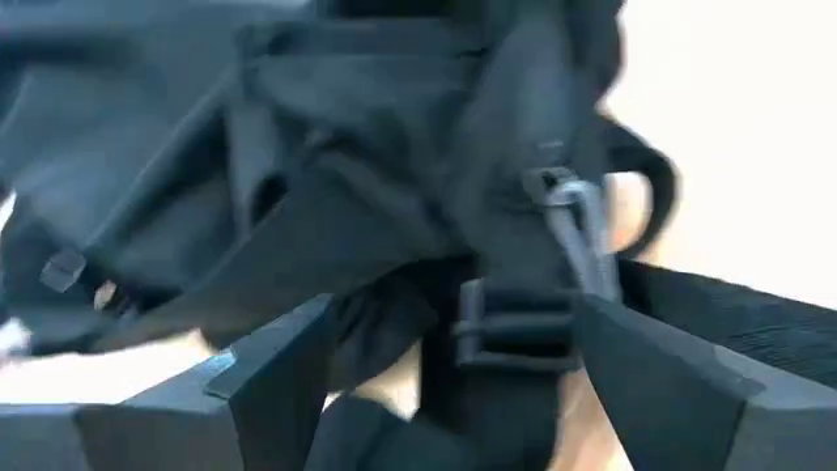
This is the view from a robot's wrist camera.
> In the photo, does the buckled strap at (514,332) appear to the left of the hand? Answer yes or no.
No.
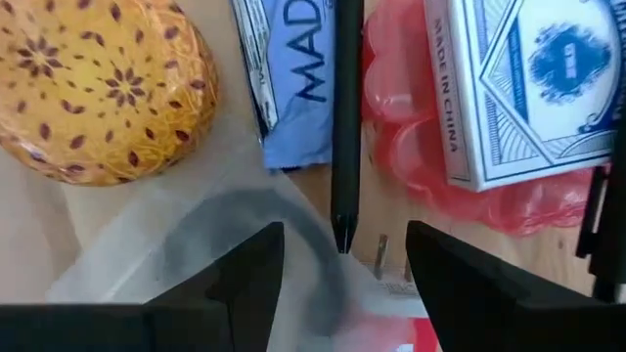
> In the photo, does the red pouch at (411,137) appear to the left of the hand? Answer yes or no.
No.
